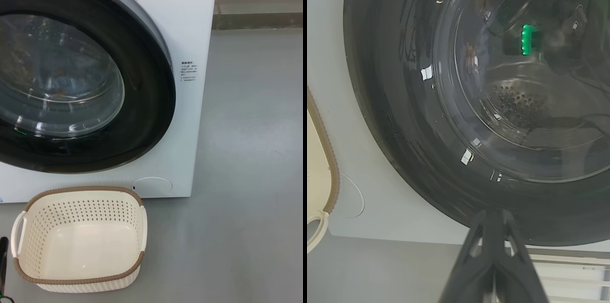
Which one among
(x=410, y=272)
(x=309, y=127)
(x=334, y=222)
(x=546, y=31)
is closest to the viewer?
(x=546, y=31)

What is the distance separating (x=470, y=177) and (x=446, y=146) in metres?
0.05

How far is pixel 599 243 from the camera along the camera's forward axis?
424 mm

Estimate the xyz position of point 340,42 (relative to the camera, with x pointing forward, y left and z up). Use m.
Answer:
(0.399, 0.149, 0.139)

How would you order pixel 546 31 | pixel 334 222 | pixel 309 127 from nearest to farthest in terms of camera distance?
pixel 546 31 < pixel 309 127 < pixel 334 222

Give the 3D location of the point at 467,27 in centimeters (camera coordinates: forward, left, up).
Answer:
(36.3, -1.2, 15.1)

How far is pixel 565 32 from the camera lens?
1.076 feet

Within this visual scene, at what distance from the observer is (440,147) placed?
39.1 cm

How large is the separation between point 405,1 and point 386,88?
0.10 metres

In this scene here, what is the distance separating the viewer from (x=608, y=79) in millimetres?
324

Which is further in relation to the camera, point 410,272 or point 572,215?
point 410,272

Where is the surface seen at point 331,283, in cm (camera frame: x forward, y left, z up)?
(61.7, 25.9, -27.3)

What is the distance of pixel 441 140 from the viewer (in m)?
0.39

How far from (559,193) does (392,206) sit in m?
0.28

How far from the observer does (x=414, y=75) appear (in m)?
0.36

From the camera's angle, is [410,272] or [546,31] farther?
[410,272]

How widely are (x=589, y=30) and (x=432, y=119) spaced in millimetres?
216

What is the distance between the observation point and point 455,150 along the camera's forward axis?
39.6 centimetres

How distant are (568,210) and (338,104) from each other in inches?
14.09

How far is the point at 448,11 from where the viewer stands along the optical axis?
35.1 cm

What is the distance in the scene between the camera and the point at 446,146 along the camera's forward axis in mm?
393

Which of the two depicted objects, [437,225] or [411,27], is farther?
[437,225]

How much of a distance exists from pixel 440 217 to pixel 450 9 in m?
0.31
